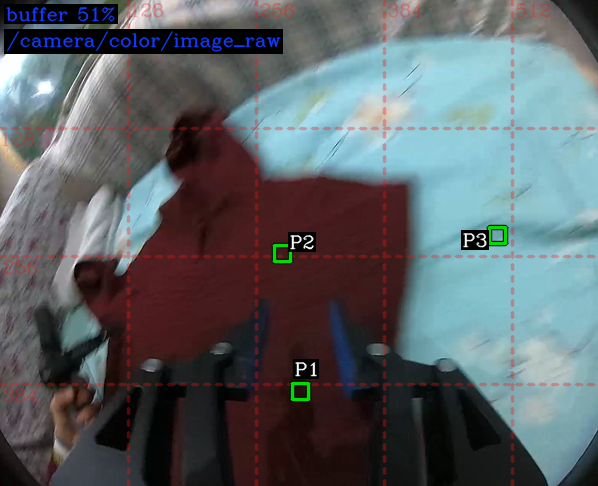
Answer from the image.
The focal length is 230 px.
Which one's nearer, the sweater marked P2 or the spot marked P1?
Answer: the spot marked P1
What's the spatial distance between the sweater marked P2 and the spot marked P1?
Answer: approximately 0.116 m
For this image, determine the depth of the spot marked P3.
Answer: approximately 0.119 m
